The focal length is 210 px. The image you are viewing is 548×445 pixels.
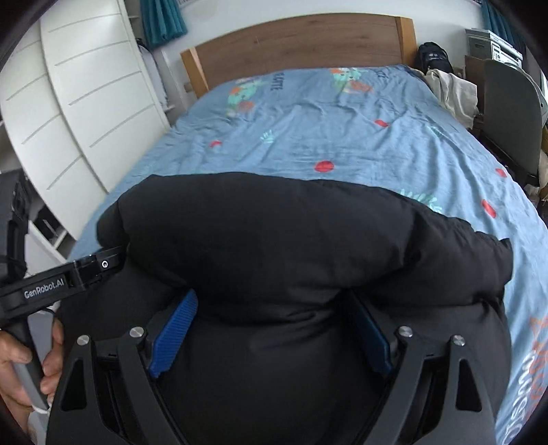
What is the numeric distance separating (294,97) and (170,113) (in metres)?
1.198

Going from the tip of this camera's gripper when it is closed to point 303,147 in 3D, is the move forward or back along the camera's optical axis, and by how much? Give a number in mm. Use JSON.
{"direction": "forward", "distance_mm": 359}

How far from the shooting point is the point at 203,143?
688 millimetres

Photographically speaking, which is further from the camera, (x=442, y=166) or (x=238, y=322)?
(x=442, y=166)

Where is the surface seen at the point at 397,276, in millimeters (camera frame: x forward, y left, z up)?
(94, -66, -24)

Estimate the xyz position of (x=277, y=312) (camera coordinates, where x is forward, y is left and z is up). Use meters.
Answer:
(0.098, -0.003, -0.040)

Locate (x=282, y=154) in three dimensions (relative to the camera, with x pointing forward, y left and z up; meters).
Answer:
(0.487, -0.028, 0.183)

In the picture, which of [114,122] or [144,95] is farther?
[144,95]

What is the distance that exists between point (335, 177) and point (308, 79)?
0.802 m

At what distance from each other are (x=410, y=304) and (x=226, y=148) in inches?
24.42

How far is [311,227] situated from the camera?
0.092 metres

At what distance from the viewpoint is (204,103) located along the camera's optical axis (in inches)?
40.06

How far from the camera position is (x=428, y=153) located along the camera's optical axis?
1.213ft

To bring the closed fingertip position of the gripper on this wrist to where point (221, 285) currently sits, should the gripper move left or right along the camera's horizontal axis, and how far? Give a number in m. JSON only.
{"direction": "left", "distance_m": 0.025}

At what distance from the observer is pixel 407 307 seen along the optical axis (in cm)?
9.2

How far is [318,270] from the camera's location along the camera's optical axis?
0.305 feet

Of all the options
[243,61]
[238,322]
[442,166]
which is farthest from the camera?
[243,61]

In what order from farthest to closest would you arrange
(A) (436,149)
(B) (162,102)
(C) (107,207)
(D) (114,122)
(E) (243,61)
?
(B) (162,102)
(E) (243,61)
(D) (114,122)
(C) (107,207)
(A) (436,149)

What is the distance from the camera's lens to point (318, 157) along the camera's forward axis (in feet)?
1.452

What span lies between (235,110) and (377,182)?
0.809 m

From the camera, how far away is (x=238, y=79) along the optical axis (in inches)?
41.84

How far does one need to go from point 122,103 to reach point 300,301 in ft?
4.886

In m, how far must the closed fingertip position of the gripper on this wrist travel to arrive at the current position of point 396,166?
0.385

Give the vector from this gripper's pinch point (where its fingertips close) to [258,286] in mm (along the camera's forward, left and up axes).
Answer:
(-34, 7, 11)

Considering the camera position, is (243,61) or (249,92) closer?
(249,92)

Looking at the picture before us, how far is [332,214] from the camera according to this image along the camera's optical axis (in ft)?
0.308

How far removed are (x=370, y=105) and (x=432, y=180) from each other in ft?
1.544
